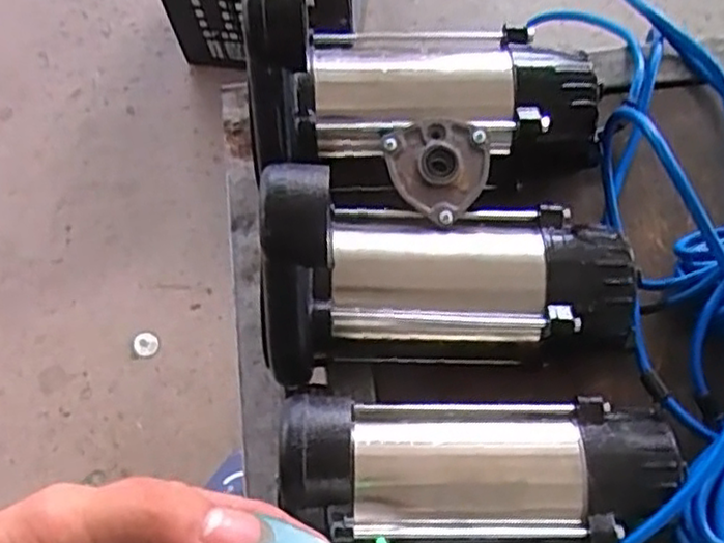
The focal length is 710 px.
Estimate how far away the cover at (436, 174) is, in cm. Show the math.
Edge pixels: (384, 160), (490, 160)
Actual size: about 6.8 cm
Apparent size = 490 - 384 = 106 px
Depth = focal length * actual size / apparent size = 710 * 6.8 / 106 = 45.5 cm
